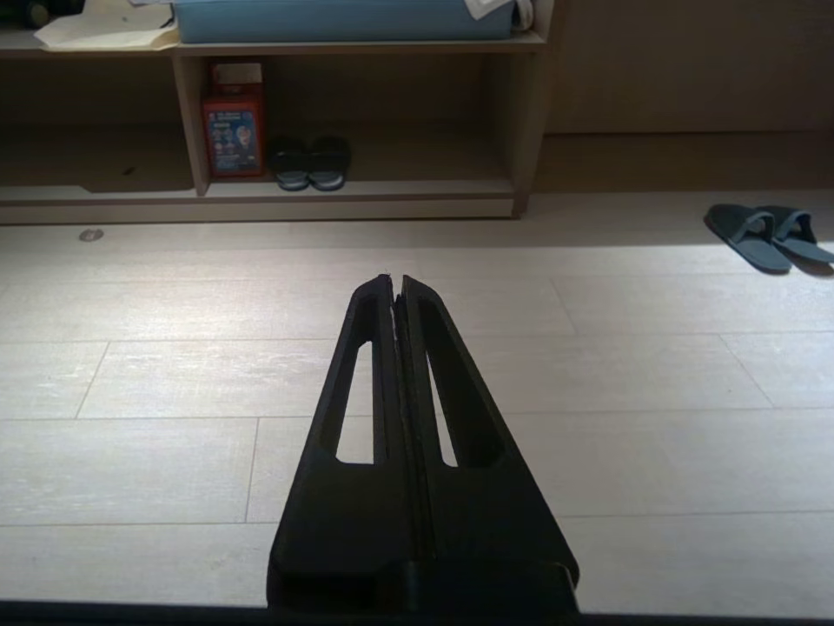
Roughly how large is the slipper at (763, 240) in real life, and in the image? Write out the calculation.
Actual size ≈ 22.4 cm
Edge pixels: (721, 204), (791, 265)
Apparent size = √((791 - 721)² + (265 - 204)²) = 93 px
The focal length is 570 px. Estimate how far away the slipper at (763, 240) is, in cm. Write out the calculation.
Depth = focal length × actual size / apparent size = 570 × 22.4 / 93 = 137.3 cm
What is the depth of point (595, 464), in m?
0.892
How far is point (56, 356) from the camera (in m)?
1.085
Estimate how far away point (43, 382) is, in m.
1.034
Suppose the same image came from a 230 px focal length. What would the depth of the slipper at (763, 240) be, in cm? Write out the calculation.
Depth = focal length × actual size / apparent size = 230 × 22.4 / 93 = 55.4 cm
